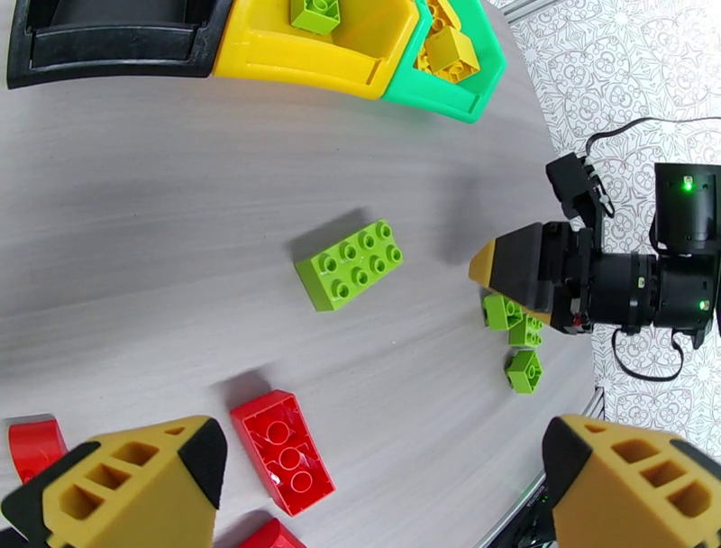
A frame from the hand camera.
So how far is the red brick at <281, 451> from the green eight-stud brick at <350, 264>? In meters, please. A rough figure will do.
I get 0.11 m.

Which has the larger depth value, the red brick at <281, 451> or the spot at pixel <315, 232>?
The spot at pixel <315, 232> is the more distant one.

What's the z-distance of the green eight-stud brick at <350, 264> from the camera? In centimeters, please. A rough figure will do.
That's 22 cm.

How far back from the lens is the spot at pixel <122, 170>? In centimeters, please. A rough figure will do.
The depth is 15 cm.

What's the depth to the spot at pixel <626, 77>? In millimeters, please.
It's roughly 463 mm from the lens.

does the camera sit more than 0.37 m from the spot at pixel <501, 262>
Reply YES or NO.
NO

